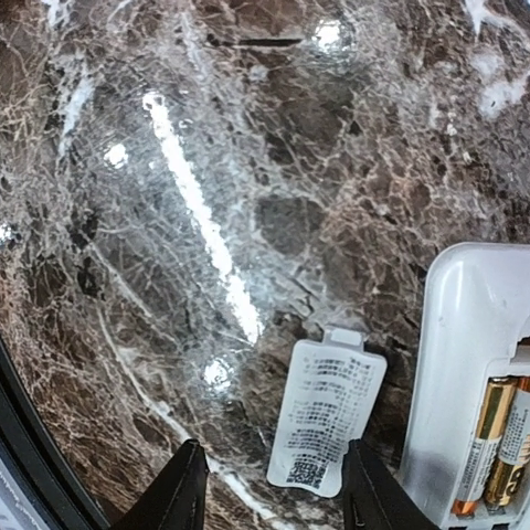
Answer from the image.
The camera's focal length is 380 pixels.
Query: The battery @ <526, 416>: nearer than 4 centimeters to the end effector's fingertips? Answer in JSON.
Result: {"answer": false}
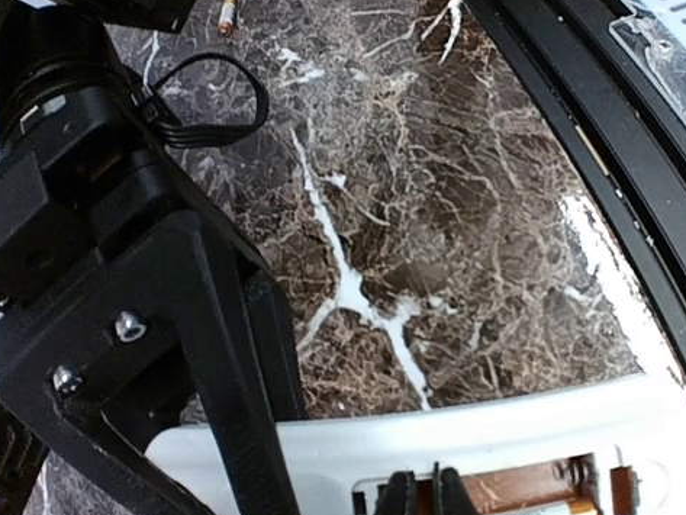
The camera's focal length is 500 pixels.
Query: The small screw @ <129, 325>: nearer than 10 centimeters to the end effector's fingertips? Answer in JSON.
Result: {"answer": true}
